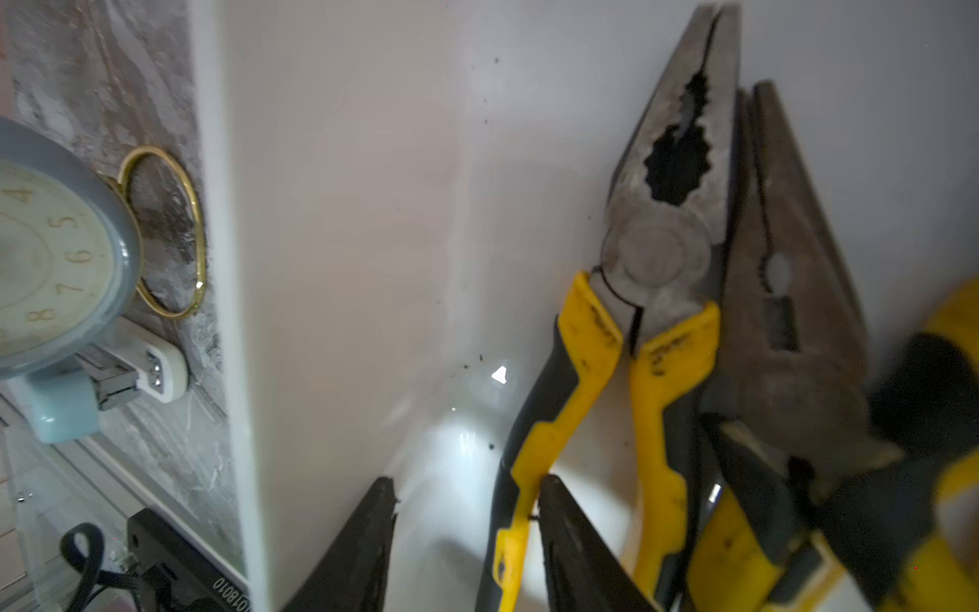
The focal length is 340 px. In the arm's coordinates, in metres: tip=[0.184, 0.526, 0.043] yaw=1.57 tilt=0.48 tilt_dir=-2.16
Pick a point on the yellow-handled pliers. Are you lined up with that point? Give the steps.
Yellow-handled pliers: at (640, 307)
Where the gripper would land: (502, 448)
Offset right in the image ~ 0.037 m
Offset up in the image ~ 0.052 m
Image right, in the arm's axes = (cos(yaw), sin(yaw)) = (cos(1.57), sin(1.57)) = (0.001, 1.000)
Image up, in the arm's axes = (-sin(yaw), cos(yaw)) = (-1.000, 0.001)
Move = offset right * image right + offset up * image up = 0.037 * (0.001, 1.000) + 0.052 * (-1.000, 0.001) = (-0.052, 0.037) m
Target = tip + move = (0.184, 0.526) + (-0.052, 0.037) = (0.132, 0.563) m
Distance to move = sqrt((-0.052)**2 + 0.037**2) = 0.064 m
Lined up (within 0.02 m)? 0.064 >= 0.02, so no
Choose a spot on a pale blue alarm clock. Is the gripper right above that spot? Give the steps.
Pale blue alarm clock: at (69, 234)
Where the gripper would land: (502, 448)
Offset right in the image ~ -0.152 m
Offset up in the image ~ 0.065 m
Image right, in the arm's axes = (cos(yaw), sin(yaw)) = (cos(1.57), sin(1.57)) = (0.001, 1.000)
Image up, in the arm's axes = (-sin(yaw), cos(yaw)) = (-1.000, 0.001)
Move = offset right * image right + offset up * image up = -0.152 * (0.001, 1.000) + 0.065 * (-1.000, 0.001) = (-0.065, -0.152) m
Target = tip + move = (0.184, 0.526) + (-0.065, -0.152) = (0.119, 0.374) m
Distance to move = sqrt((-0.065)**2 + (-0.152)**2) = 0.165 m
Lined up (within 0.02 m)? 0.165 >= 0.02, so no
